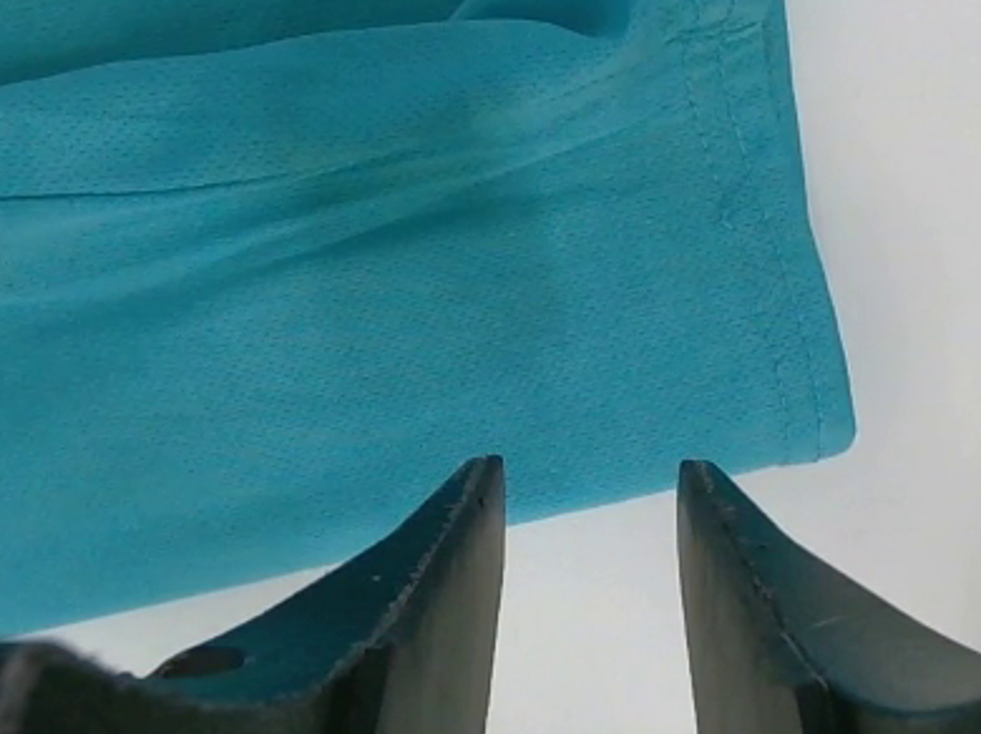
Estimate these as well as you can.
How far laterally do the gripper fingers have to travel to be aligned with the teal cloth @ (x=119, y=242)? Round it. Left 4 inches.
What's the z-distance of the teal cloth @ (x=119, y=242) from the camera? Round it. ~7 inches.
